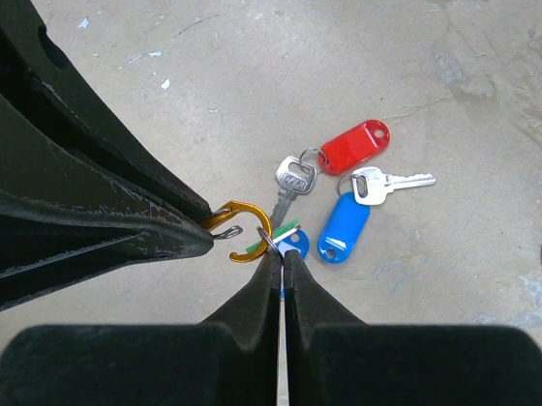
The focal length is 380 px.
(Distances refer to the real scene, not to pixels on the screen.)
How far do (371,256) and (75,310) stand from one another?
202mm

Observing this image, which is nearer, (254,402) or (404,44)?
(254,402)

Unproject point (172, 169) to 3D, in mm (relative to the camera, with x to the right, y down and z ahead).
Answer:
(-65, -22, 256)

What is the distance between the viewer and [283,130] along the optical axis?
0.820 feet

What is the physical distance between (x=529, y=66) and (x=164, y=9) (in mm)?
241

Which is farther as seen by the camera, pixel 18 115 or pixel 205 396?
pixel 18 115

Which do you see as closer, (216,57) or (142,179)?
(142,179)

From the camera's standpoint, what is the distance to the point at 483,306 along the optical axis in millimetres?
234

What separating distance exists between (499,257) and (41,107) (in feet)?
0.833

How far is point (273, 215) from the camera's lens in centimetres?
24.8

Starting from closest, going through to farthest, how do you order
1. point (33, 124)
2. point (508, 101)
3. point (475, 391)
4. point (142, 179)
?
point (475, 391) → point (33, 124) → point (142, 179) → point (508, 101)

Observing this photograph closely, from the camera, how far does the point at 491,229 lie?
0.772 ft

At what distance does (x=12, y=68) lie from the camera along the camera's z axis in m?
0.070

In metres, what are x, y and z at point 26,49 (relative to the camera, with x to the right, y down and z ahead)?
(-0.045, -0.029, 0.073)

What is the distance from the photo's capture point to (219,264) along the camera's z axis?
0.823 ft

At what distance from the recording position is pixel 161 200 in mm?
113

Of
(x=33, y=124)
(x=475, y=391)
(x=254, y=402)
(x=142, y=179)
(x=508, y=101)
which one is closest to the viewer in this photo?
(x=475, y=391)

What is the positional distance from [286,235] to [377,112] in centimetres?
9.9

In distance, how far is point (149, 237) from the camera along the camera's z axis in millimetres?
117

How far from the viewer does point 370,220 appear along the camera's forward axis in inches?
9.56

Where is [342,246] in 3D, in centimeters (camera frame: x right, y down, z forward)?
(4.4, 2.7, 23.5)

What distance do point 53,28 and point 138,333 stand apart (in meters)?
0.300

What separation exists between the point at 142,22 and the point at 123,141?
198 millimetres
